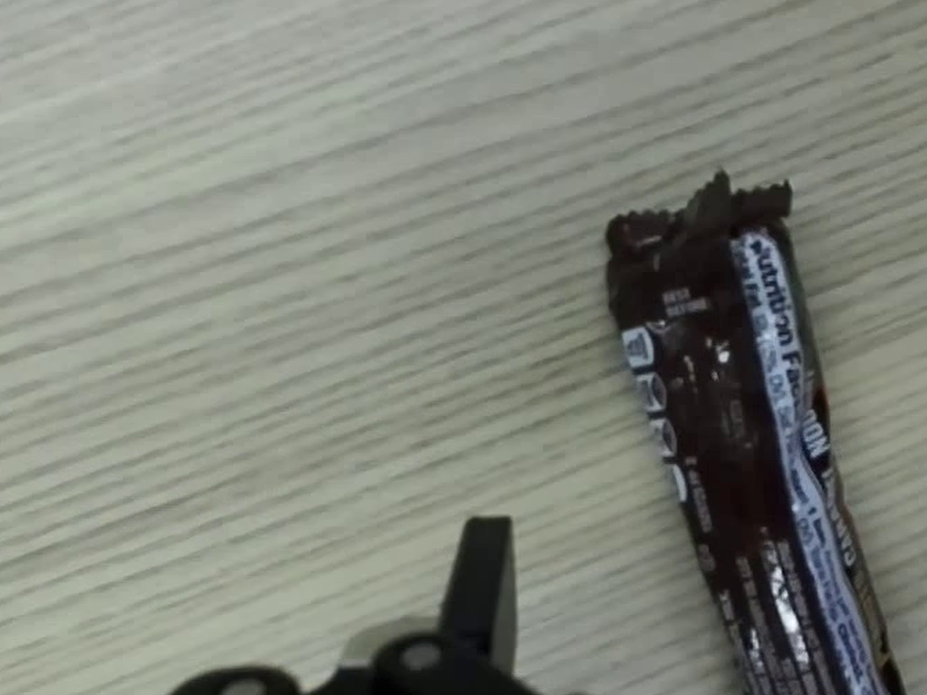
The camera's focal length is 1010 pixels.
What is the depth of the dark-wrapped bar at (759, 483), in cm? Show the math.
True size ≈ 2.9 cm
Edges: (678, 504), (836, 465)
Size in the image = √((836 - 678)² + (504 - 465)²) = 163 px
Distance = focal length · true size / size in the image = 1010 · 2.9 / 163 = 18.0 cm
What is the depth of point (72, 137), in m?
0.180
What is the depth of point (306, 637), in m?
0.200
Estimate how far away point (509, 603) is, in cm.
14.3
